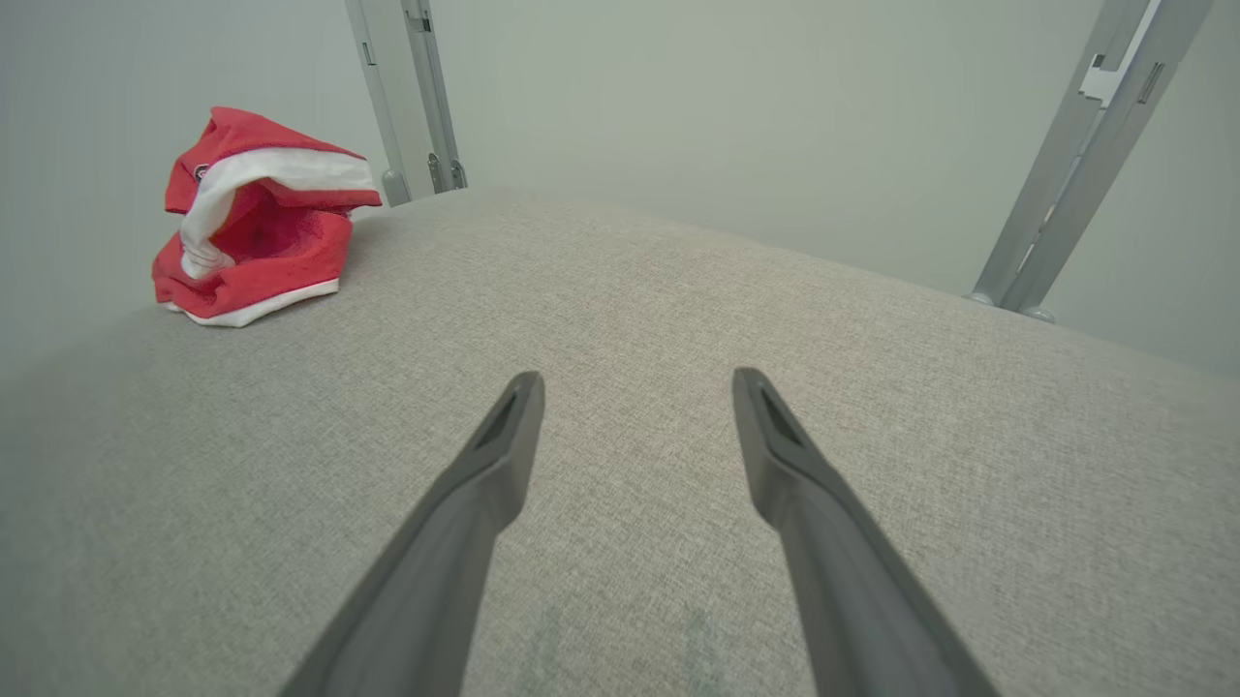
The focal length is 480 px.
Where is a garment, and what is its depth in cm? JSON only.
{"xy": [268, 187], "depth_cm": 30.1}
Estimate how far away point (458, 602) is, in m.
0.065
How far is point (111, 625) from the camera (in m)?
0.169
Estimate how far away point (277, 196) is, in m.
0.309
